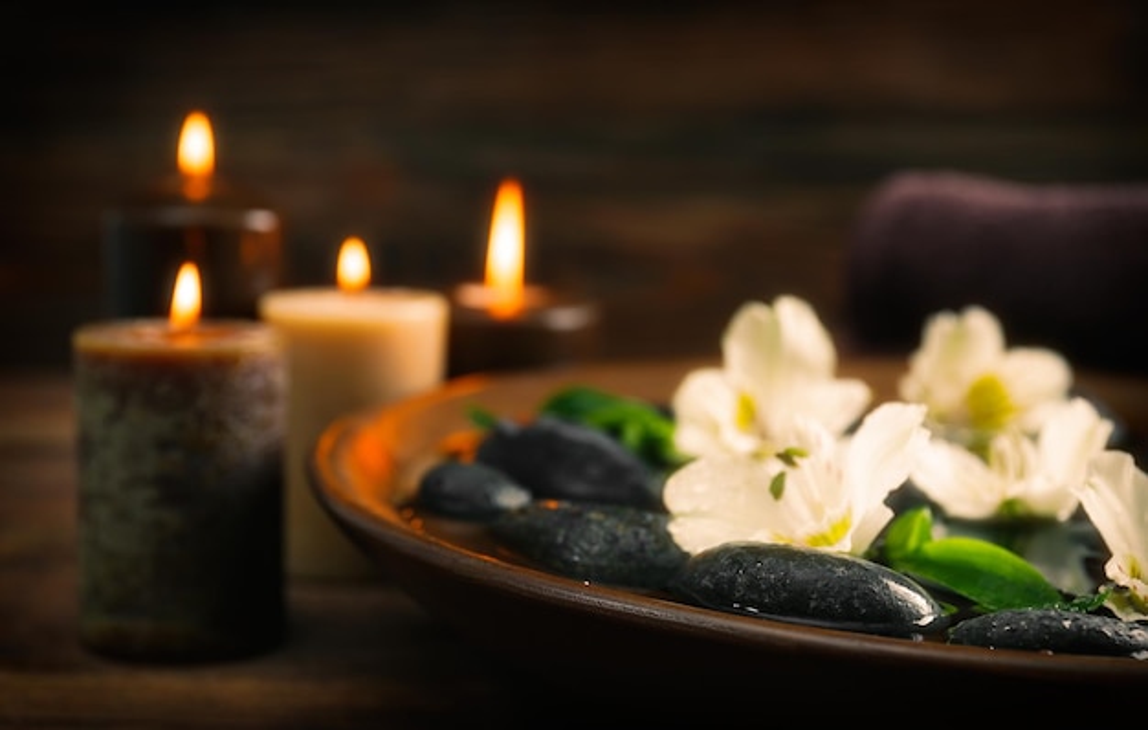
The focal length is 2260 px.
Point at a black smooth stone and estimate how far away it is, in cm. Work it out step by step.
Location: (809, 587)
Edge pixels: (684, 569), (941, 609)
Apparent span = √((941 − 684)² + (609 − 569)²) = 260 px
True span ≈ 6.1 cm
Depth = focal length × true span ÷ apparent span = 2260 × 6.1 ÷ 260 = 53.0 cm
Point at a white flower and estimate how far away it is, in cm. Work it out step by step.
Location: (800, 486)
Edge pixels: (670, 521), (927, 441)
Apparent span = √((927 − 670)² + (521 − 441)²) = 269 px
True span ≈ 6.8 cm
Depth = focal length × true span ÷ apparent span = 2260 × 6.8 ÷ 269 = 57.1 cm
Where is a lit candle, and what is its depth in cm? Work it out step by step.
Location: (180, 483)
Edge pixels: (180, 270), (180, 659)
Apparent span = 659 − 270 = 389 px
True span ≈ 11.6 cm
Depth = focal length × true span ÷ apparent span = 2260 × 11.6 ÷ 389 = 67.4 cm
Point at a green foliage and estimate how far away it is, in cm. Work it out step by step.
Location: (967, 565)
Edge pixels: (886, 534), (1066, 606)
Apparent span = √((1066 − 886)² + (606 − 534)²) = 194 px
True span ≈ 4.8 cm
Depth = focal length × true span ÷ apparent span = 2260 × 4.8 ÷ 194 = 55.9 cm
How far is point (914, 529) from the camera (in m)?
0.575
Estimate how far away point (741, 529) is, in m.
0.577
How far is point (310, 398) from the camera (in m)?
0.793
